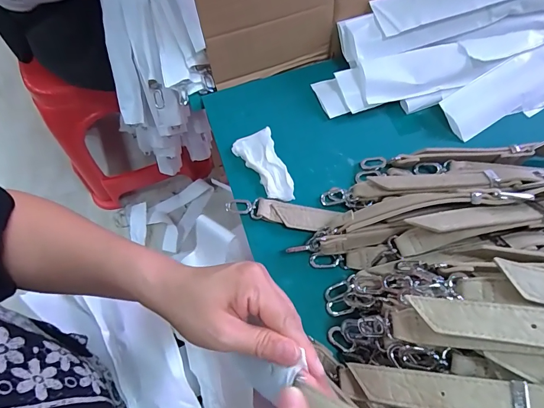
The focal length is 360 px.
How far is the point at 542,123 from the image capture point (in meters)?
0.464

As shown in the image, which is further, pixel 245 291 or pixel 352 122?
pixel 352 122

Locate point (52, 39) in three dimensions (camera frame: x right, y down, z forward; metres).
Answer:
(-0.413, -0.310, 0.676)

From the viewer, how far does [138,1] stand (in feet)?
1.782

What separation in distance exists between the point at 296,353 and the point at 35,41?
76.9 cm

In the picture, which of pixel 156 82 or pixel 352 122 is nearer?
pixel 352 122

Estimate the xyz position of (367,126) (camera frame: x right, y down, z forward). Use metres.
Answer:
(0.118, -0.096, 0.450)

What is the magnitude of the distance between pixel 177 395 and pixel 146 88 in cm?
43.0

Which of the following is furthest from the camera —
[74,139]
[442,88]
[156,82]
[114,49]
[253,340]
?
[74,139]

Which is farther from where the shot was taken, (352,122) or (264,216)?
(352,122)

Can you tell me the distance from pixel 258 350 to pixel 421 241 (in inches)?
7.34

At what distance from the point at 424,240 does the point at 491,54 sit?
0.926 ft

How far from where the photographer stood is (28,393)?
0.212 meters

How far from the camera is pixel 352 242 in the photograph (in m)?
0.361

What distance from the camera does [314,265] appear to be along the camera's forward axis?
1.251ft

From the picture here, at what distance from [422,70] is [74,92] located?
747 mm

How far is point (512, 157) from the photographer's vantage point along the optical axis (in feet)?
1.336

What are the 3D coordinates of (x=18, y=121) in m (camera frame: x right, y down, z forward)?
(-1.103, -0.360, 1.575)

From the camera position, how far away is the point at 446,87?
449 millimetres

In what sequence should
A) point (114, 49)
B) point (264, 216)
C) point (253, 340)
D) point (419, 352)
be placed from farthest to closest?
point (114, 49) > point (264, 216) > point (419, 352) > point (253, 340)

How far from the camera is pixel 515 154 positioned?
404 millimetres

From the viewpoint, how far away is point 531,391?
0.214m

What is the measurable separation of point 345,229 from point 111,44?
0.534m
